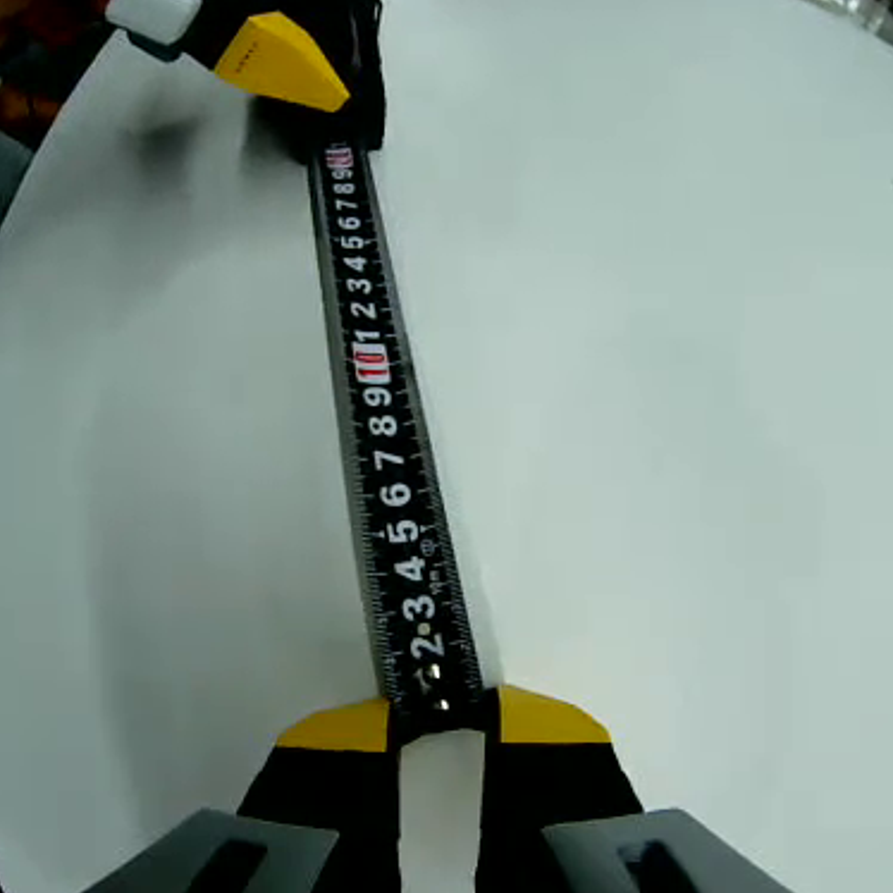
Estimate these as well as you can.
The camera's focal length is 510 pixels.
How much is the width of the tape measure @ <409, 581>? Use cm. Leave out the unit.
2.1
